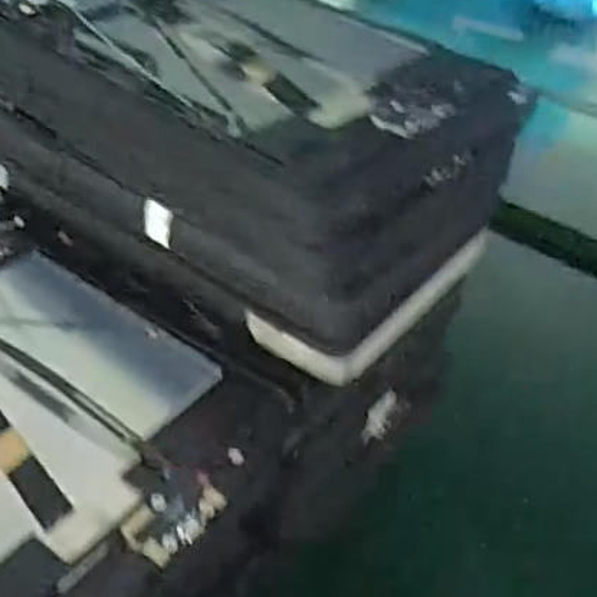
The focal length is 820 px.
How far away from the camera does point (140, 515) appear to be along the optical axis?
29.9 centimetres

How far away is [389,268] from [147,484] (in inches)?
5.67

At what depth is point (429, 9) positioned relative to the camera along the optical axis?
150.5cm

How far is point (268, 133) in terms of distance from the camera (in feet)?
1.111

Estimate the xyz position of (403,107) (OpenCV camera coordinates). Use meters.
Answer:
(0.045, -0.082, 0.360)

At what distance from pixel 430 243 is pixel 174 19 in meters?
0.174

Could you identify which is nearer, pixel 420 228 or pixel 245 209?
pixel 245 209

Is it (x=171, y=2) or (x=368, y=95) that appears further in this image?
(x=171, y=2)

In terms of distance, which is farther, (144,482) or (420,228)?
(420,228)

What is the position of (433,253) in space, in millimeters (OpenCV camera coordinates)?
(66, -22, 413)

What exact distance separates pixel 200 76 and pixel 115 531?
0.205 metres

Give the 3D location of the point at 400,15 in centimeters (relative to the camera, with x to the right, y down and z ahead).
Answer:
(18.3, -51.3, 151.8)

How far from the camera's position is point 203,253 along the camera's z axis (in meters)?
0.386

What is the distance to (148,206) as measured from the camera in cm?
39.7

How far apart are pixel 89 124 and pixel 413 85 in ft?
0.505

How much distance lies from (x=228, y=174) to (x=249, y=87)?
53mm

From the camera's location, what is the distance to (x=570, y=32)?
1390mm

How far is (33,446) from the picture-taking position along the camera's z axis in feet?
1.055

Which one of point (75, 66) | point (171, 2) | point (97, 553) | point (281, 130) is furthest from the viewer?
point (171, 2)

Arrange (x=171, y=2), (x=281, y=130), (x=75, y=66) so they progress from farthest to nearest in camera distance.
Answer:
1. (x=171, y=2)
2. (x=75, y=66)
3. (x=281, y=130)

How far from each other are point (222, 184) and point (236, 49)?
0.296ft

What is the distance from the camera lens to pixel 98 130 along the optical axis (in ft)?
1.290

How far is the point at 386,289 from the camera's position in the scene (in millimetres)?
380
